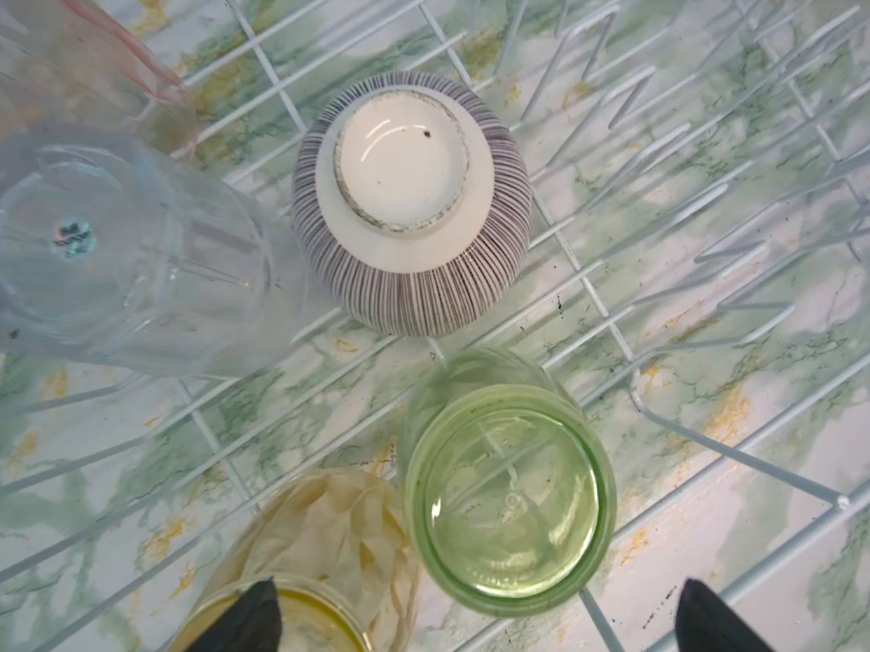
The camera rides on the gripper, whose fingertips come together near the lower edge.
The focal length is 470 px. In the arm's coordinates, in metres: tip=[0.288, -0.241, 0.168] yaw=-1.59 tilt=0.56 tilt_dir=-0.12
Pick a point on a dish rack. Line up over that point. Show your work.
Dish rack: pixel (518, 19)
Spot straight below the gripper: (462, 534)
Gap right in the picture ~ 0.036 m
Gap up in the picture ~ 0.228 m
Picture right, in the arm's axes = (cos(yaw), sin(yaw)) = (cos(-1.59), sin(-1.59)) = (-0.019, -1.000)
Picture up, in the arm's axes = (-sin(yaw), cos(yaw)) = (1.000, -0.019)
Move = gap right * picture right + gap up * picture up = 0.036 * (-0.019, -1.000) + 0.228 * (1.000, -0.019) = (0.227, -0.040) m
Target = tip + move = (0.288, -0.241) + (0.227, -0.040) = (0.515, -0.281) m
Length of the move = sqrt(0.227**2 + (-0.040)**2) = 0.230 m
Lined up before moving (within 0.02 m)? 0.230 >= 0.02, so no
